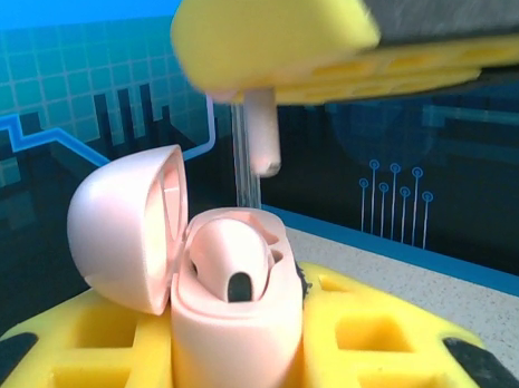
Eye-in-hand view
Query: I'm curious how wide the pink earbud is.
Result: 14 mm
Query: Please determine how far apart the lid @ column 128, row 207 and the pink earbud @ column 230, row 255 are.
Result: 17 mm
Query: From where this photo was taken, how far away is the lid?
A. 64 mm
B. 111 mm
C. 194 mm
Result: A
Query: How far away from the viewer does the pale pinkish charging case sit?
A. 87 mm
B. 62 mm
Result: B
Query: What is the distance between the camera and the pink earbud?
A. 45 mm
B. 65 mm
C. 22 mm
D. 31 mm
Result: B
